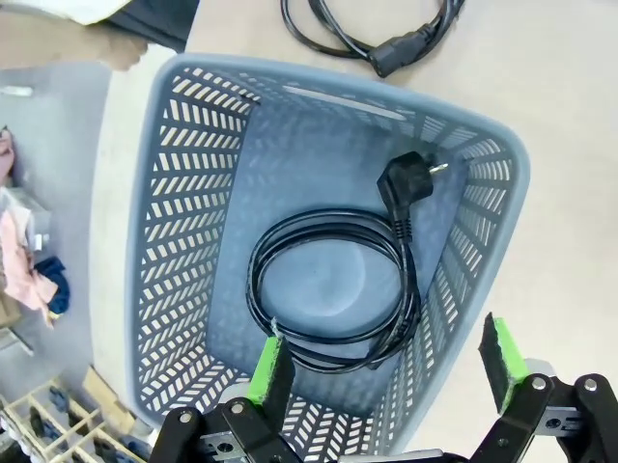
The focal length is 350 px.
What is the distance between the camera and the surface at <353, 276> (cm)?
31.0cm

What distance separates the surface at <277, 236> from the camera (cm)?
31.9cm

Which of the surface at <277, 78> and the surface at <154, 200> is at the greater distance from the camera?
the surface at <154, 200>

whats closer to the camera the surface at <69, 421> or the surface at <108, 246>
the surface at <108, 246>

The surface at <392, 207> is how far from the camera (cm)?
25.7cm

